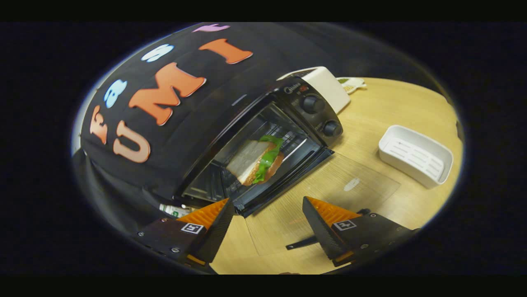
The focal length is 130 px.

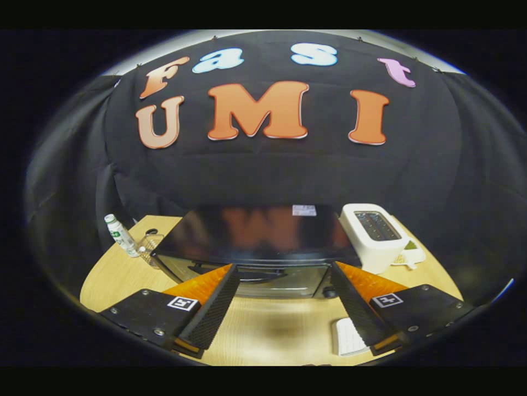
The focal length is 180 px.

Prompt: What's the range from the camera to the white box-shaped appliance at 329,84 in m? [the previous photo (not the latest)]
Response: The picture puts the white box-shaped appliance at 329,84 at a depth of 0.270 m.

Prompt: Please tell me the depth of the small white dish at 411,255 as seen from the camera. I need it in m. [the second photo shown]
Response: The camera sees the small white dish at 411,255 at a depth of 0.381 m.

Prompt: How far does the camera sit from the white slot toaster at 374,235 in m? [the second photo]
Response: In camera coordinates, the white slot toaster at 374,235 has a depth of 0.327 m.

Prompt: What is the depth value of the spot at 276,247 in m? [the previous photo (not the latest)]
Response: The distance between the camera and the spot at 276,247 comes out to 0.214 m.

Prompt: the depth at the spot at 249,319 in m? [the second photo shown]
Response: From the lens, the spot at 249,319 is about 0.296 m away.

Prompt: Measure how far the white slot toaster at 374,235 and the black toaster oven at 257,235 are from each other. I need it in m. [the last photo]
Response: In the real scene, the white slot toaster at 374,235 and the black toaster oven at 257,235 are separated by 0.253 m, point to point.

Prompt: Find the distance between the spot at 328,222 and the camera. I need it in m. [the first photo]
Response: The spot at 328,222 appears at a camera distance of 0.086 m.

